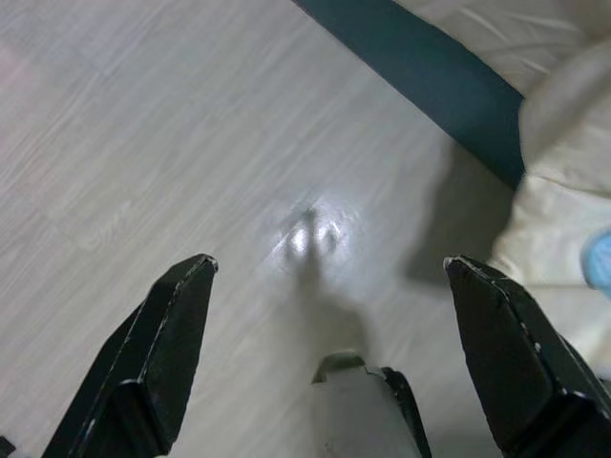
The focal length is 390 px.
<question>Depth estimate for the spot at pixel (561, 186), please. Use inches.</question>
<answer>Approximately 12.5 in.</answer>
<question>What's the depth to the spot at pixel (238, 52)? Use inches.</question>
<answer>I'd estimate 23.9 in.</answer>
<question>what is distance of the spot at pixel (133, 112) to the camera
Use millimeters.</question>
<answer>Its depth is about 614 mm.</answer>
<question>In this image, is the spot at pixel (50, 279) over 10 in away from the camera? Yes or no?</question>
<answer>yes</answer>
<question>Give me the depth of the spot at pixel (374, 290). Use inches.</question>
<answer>That's 23.5 in.</answer>
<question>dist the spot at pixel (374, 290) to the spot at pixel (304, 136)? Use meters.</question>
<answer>Best guess: 0.262 m.</answer>
